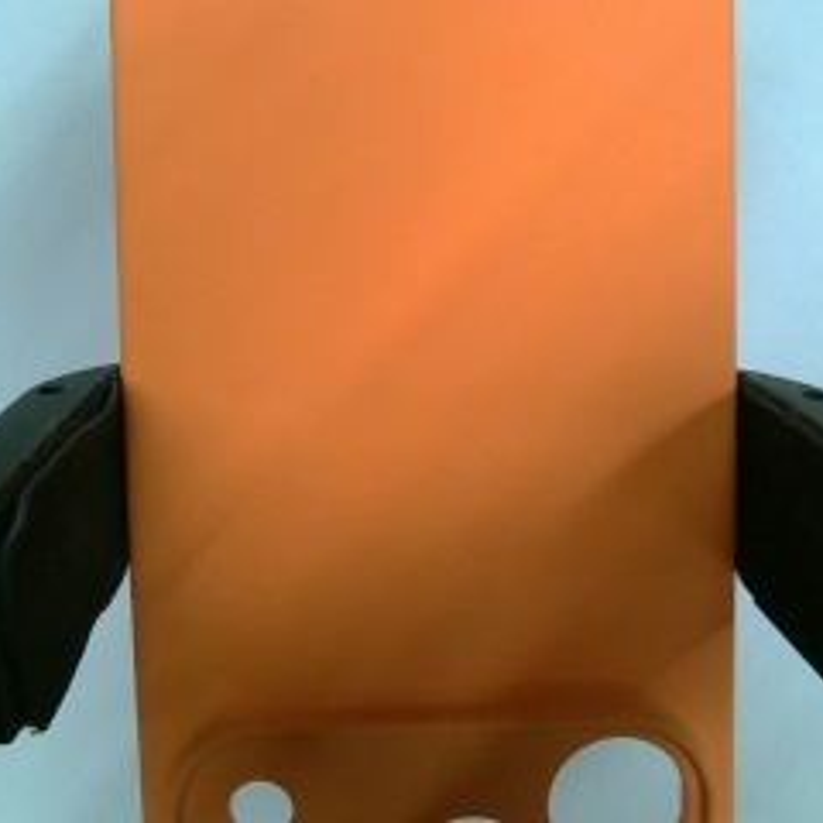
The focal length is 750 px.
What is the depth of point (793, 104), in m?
0.158
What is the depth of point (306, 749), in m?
0.085
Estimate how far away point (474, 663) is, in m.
0.085
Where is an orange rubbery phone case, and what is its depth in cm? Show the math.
Location: (430, 173)
Endpoints: (132, 411), (732, 411)
Span in pixels = 732 − 132 = 600 px
Actual span ≈ 6.9 cm
Distance = focal length × actual span / span in pixels = 750 × 6.9 / 600 = 8.6 cm
